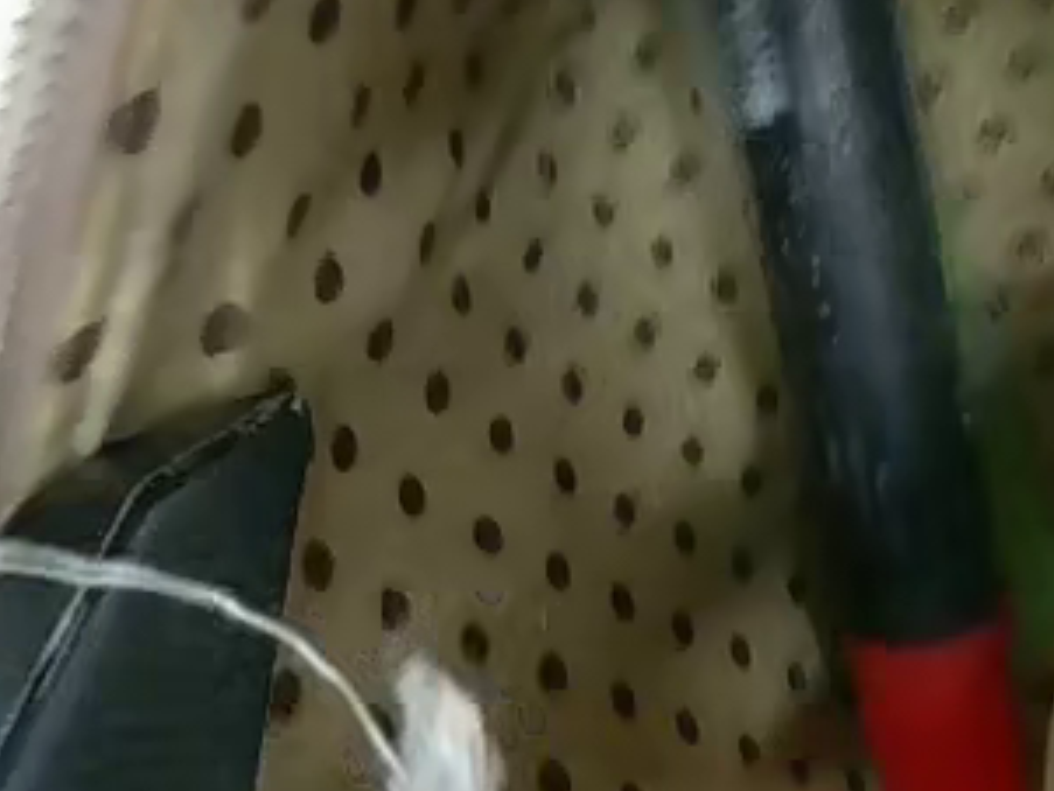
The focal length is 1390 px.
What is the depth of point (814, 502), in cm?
15.3
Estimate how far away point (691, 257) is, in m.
0.15
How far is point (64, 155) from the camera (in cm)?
7.3
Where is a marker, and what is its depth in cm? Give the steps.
Pixel: (835, 278)
Edges: (775, 309), (943, 275)
Size in pixels = sqrt((943 - 775)^2 + (309 - 275)^2) = 171 px
Physical size ≈ 1.9 cm
Distance from the camera = focal length * physical size / size in pixels = 1390 * 1.9 / 171 = 15.4 cm
